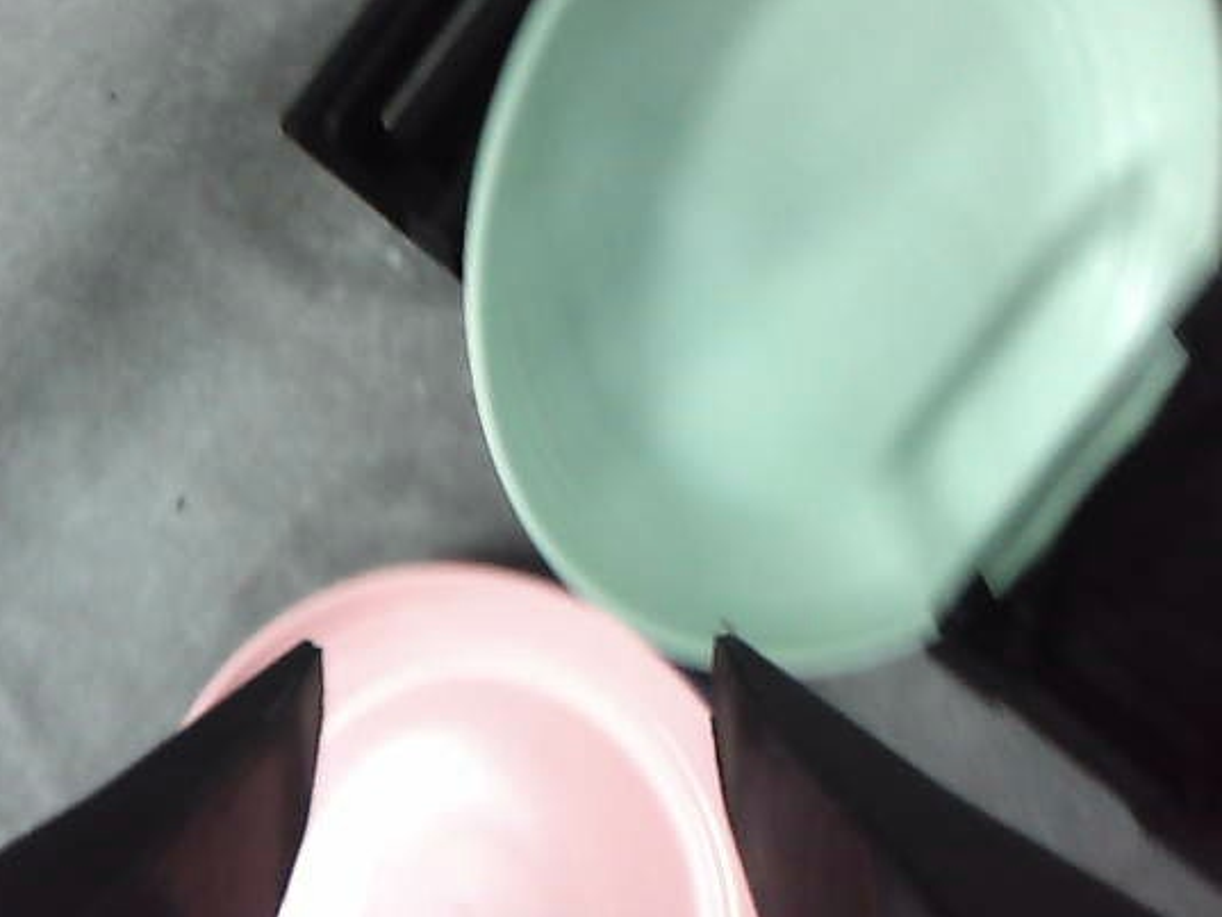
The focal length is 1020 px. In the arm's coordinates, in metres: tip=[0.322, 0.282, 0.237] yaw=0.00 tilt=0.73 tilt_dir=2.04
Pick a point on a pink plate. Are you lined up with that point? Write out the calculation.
Pink plate: pixel (522, 818)
Spot straight below the gripper: (763, 699)
Gap right in the image ≈ -0.075 m
Gap up in the image ≈ -0.036 m
Image right, in the arm's axes = (cos(yaw), sin(yaw)) = (cos(0.00), sin(0.00)) = (1.000, 0.000)
Image up, in the arm's axes = (-sin(yaw), cos(yaw)) = (0.000, 1.000)
Move = gap right × image right + gap up × image up = -0.075 × (1.000, 0.000) + (-0.036) × (0.000, 1.000) = (-0.075, -0.036) m
New position = tip + move = (0.322, 0.282) + (-0.075, -0.036) = (0.247, 0.246) m
Distance to move = √((-0.075)² + (-0.036)²) = 0.083 m
Lined up (within 0.02 m)? 0.083 ≥ 0.02, so no
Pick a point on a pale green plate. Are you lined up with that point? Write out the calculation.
Pale green plate: pixel (845, 215)
Spot straight below the gripper: (763, 699)
Gap right in the image ≈ 0.036 m
Gap up in the image ≈ 0.117 m
Image right, in the arm's axes = (cos(yaw), sin(yaw)) = (cos(0.00), sin(0.00)) = (1.000, 0.000)
Image up, in the arm's axes = (-sin(yaw), cos(yaw)) = (0.000, 1.000)
Move = gap right × image right + gap up × image up = 0.036 × (1.000, 0.000) + 0.117 × (0.000, 1.000) = (0.036, 0.117) m
New position = tip + move = (0.322, 0.282) + (0.036, 0.117) = (0.358, 0.399) m
Distance to move = √(0.036² + 0.117²) = 0.122 m
Lined up (within 0.02 m)? 0.122 ≥ 0.02, so no
